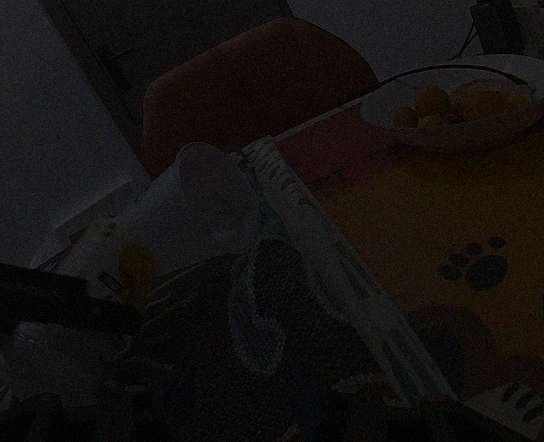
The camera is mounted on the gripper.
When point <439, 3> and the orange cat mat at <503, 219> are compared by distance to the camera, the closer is the orange cat mat at <503, 219>.
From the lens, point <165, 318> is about 27.3cm away.
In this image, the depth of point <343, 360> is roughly 15.9cm.
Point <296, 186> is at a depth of 35.4cm.
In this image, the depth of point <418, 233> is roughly 25.6cm.
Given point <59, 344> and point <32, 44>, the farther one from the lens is point <32, 44>.
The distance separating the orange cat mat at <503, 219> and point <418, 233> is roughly 5.8cm.
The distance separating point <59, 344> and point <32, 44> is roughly 171.3cm.
